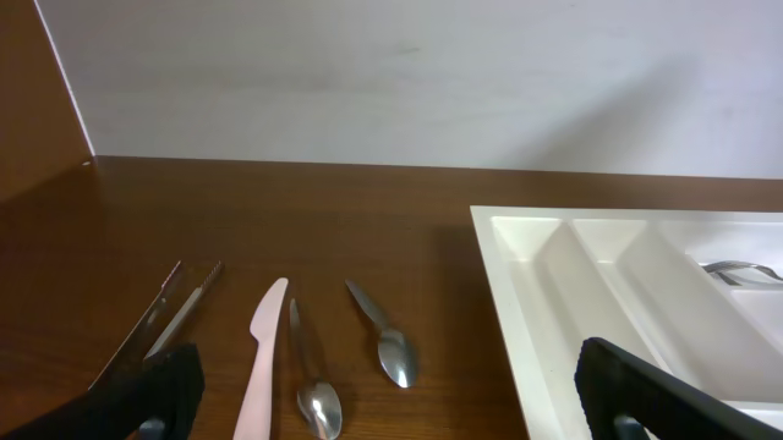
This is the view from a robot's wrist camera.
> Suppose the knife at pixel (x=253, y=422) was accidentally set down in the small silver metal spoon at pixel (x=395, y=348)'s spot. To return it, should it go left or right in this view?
left
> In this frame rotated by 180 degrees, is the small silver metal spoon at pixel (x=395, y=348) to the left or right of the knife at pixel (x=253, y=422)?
left
